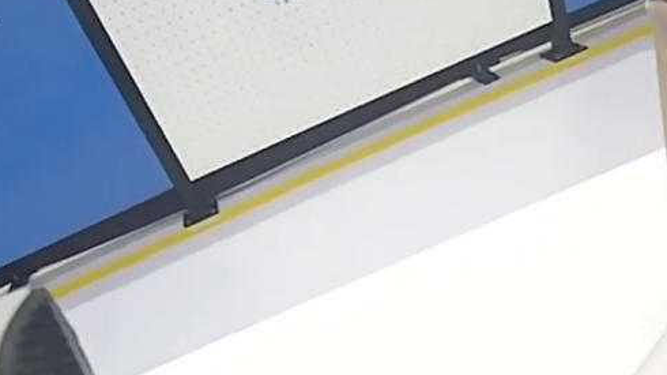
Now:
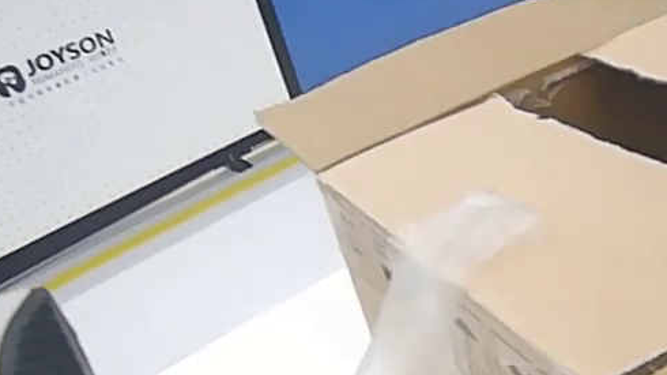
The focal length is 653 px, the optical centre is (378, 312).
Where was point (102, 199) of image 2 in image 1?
[348, 104]
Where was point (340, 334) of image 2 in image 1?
[623, 228]
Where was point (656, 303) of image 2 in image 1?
out of view
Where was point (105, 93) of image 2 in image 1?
out of view
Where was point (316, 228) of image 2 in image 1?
[564, 146]
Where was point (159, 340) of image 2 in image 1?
[388, 246]
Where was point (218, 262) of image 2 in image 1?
[455, 174]
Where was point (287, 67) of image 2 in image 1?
out of view
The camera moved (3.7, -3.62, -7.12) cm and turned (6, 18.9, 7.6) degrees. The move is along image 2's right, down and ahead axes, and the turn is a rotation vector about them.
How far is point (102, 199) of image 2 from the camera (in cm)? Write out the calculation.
In image 1: (348, 104)
Lens distortion: small
Corrected for the turn = (348, 104) rotated by (-6, -18.9, -7.6) degrees = (100, 185)
Shift in y = 185 - 199 = -14 px
Pixels from centre = 185 - 312 = -127 px
Depth = (focal length * move down - pixels from centre * move ahead) / shift = (653 * (-3.62) - (-127) * (-7.12)) / (-14) = (-2363.86 - 904.24) / (-14) = -3268.1 / (-14) = 233.4 cm
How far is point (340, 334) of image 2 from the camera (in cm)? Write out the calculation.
In image 1: (623, 228)
Lens distortion: small
Corrected for the turn = (623, 228) rotated by (-6, -18.9, -7.6) degrees = (389, 285)
Shift in x = 389 - 340 = 49 px
Pixels from centre = 389 - 378 = 11 px
Depth = (focal length * move right - pixels from centre * move ahead) / shift = (653 * 3.7 - 11 * (-7.12)) / 49 = (2416.1 - (-78.32)) / 49 = 2494.42 / 49 = 50.9 cm
